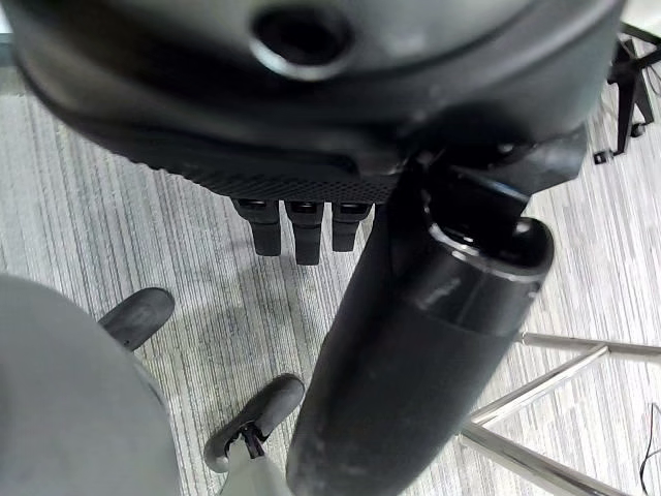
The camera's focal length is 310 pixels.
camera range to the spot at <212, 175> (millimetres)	73
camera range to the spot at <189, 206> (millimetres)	543
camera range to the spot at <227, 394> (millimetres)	549
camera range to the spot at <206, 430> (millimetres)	532
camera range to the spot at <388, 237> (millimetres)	74
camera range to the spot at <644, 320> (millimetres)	1103
